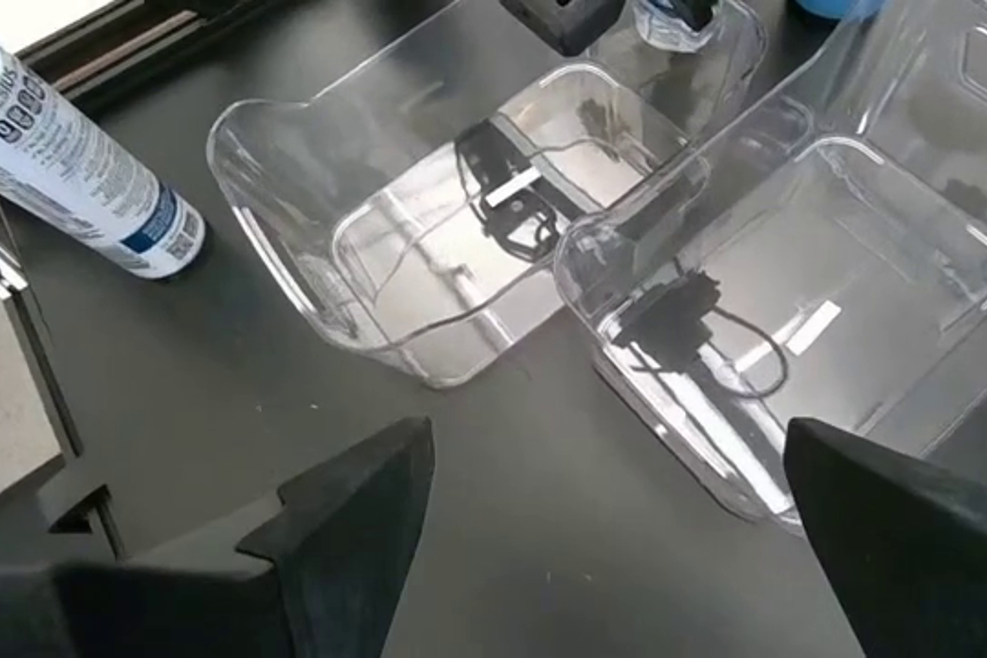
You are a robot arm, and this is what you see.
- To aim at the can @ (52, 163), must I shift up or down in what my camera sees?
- Up
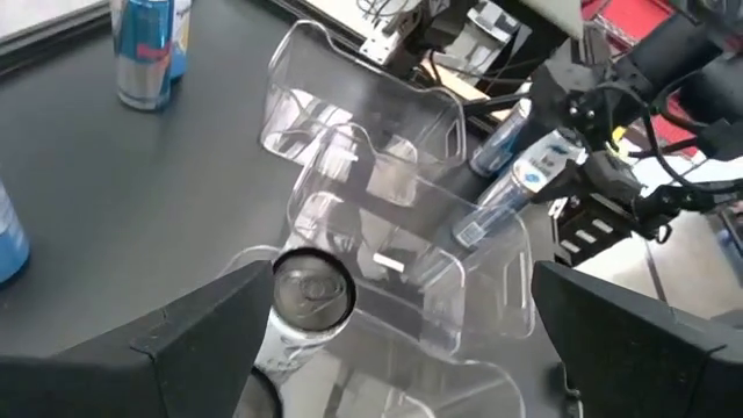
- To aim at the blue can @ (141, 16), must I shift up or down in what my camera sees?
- Up
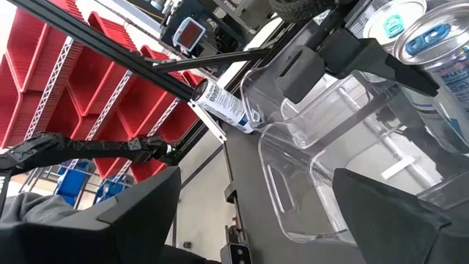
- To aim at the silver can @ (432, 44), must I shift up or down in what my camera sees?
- Up
